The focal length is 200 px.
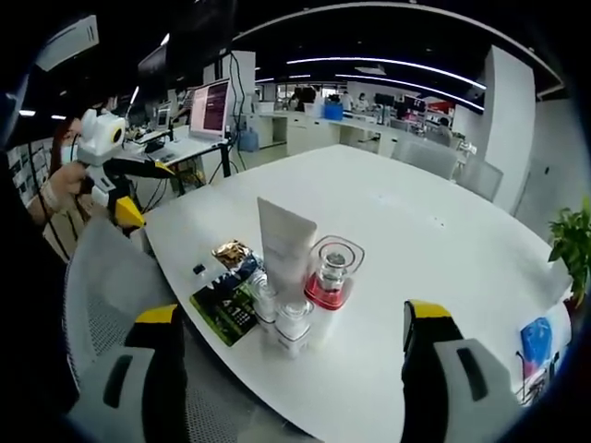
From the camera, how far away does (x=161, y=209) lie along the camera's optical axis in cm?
49.6

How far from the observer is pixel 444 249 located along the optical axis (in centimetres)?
37.0

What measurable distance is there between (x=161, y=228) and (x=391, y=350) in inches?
21.64

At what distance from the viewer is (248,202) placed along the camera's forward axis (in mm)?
526

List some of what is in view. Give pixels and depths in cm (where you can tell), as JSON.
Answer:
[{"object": "red-based clear jar", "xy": [332, 272]}, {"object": "white tube", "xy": [285, 250], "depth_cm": 16.1}]

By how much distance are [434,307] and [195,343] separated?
0.29 meters

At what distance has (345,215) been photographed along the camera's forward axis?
483 mm

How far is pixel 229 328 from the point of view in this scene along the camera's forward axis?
234 millimetres

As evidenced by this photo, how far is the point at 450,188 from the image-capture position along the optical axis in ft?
2.31

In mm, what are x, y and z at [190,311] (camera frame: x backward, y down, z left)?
(-250, 142, 161)

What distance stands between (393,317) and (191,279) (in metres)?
0.35

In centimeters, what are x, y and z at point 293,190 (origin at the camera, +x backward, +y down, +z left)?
(-58.9, -9.2, 0.2)

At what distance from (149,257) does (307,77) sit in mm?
6318

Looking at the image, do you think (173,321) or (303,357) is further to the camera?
(303,357)

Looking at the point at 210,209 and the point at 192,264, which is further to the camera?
the point at 210,209

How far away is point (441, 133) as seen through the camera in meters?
2.61

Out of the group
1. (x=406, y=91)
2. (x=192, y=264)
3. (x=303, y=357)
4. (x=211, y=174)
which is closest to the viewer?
(x=303, y=357)

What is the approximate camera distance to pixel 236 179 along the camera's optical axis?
0.66 m
